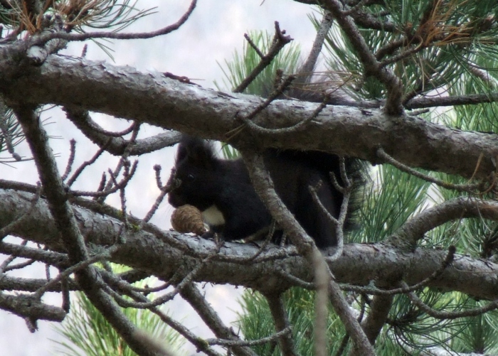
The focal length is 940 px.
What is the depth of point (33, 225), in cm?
89.8
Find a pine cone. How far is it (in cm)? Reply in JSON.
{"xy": [188, 220], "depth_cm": 115.0}
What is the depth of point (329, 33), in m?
1.106
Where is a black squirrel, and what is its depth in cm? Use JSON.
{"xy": [240, 195], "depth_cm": 124.4}
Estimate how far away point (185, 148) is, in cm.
126.5
